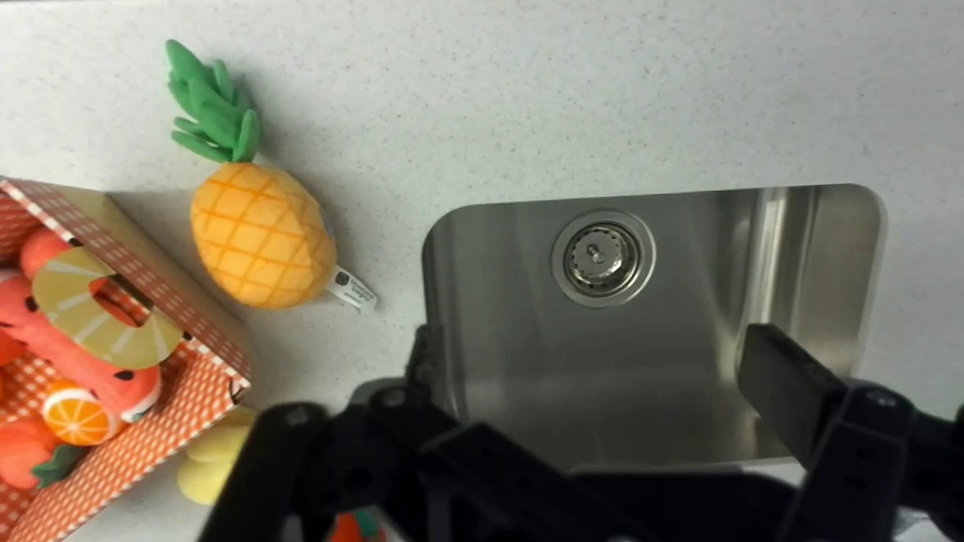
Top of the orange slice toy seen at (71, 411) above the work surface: 5.0 cm
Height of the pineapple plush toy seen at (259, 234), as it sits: 7.8 cm
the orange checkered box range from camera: 38.9 cm
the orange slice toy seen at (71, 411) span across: 5.2 cm
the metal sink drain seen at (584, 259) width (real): 9.3 cm
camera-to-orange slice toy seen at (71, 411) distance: 39.7 cm
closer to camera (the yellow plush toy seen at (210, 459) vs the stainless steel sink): the yellow plush toy
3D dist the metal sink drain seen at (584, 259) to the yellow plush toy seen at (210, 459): 33.5 cm
